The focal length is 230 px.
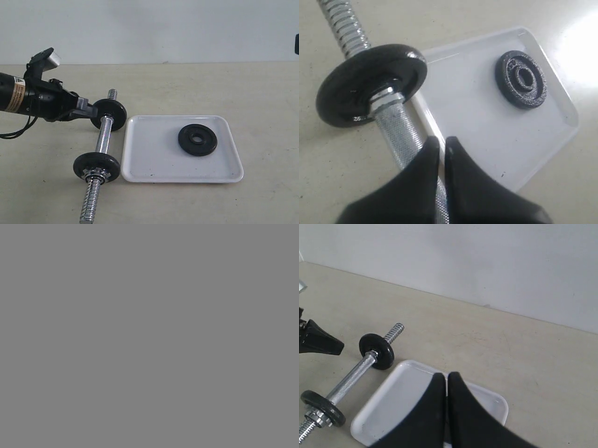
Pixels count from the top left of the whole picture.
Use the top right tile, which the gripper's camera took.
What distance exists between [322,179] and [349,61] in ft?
0.376

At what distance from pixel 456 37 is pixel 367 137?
0.176 meters

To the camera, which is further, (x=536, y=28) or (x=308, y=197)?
(x=536, y=28)

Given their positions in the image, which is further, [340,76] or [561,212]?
[561,212]

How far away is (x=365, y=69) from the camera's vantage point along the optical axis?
0.137 m

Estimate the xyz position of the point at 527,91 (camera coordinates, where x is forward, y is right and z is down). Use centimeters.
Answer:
(32.2, 11.1, -1.5)

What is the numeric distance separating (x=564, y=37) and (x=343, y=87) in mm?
427

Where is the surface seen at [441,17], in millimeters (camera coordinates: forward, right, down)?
(316, -8, -115)

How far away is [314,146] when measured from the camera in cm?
19.8

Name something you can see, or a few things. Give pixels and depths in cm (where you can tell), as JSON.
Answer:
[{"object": "plate", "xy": [521, 79], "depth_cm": 33.4}, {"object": "knurled bar", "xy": [400, 129]}]

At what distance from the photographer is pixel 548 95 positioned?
0.356 metres

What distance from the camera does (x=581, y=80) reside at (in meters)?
0.410

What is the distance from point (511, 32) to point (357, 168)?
0.300 metres

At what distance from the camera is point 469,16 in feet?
1.117

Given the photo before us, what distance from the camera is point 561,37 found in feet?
1.428

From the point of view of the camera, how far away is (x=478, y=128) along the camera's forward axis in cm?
27.7

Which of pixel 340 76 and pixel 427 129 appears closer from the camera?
pixel 340 76

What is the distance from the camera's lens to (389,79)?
0.518ft
